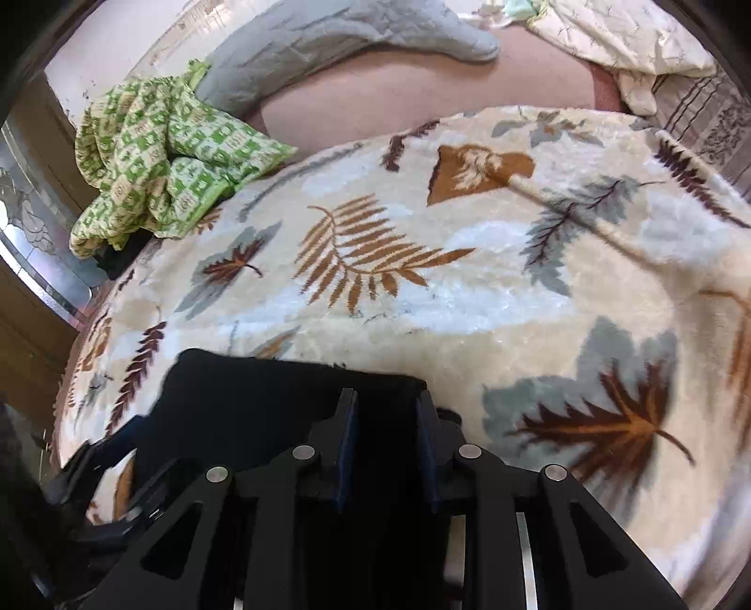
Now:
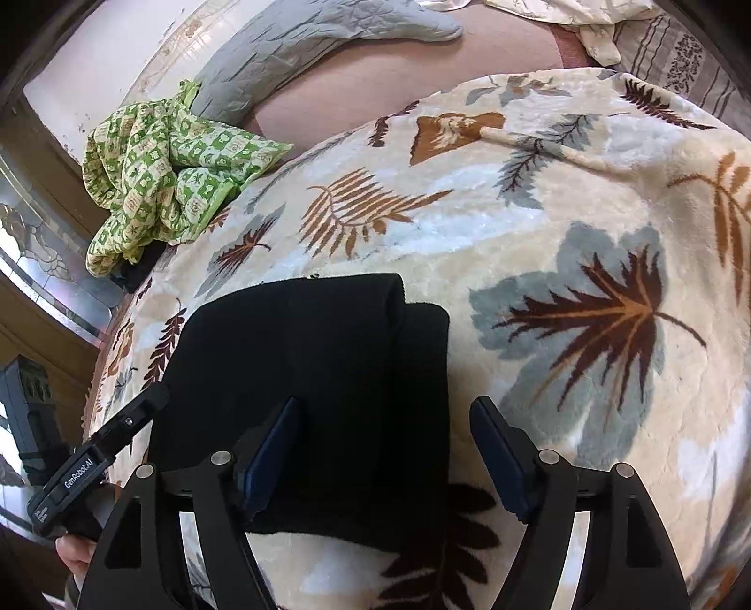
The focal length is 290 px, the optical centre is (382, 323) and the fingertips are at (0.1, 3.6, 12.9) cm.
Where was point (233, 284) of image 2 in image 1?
[218, 312]
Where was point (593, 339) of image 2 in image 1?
[596, 457]
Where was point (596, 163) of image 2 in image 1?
[631, 248]
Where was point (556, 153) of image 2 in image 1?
[590, 224]
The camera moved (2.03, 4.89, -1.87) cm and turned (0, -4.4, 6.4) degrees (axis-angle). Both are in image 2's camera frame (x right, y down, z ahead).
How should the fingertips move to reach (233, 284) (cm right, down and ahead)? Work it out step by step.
In image 1: (218, 312)
Lens distortion: too large to triangulate
Estimated depth ≈ 29.5 cm
Right of the camera ≈ -16.9 cm
Down from the camera ≈ -4.4 cm
Offset = (right, down, depth) - fingertips = (-16.9, -4.4, 29.5) - (0.1, 3.6, 12.9) = (-17.0, -8.0, 16.6) cm
Between the fingers? no
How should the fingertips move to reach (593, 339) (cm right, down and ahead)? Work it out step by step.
In image 1: (596, 457)
Lens distortion: too large to triangulate
Estimated depth ≈ 11.8 cm
Right of the camera ≈ 10.7 cm
Down from the camera ≈ 0.8 cm
Offset = (right, down, depth) - fingertips = (10.7, 0.8, 11.8) - (0.1, 3.6, 12.9) = (10.6, -2.8, -1.1) cm
Between the fingers? no
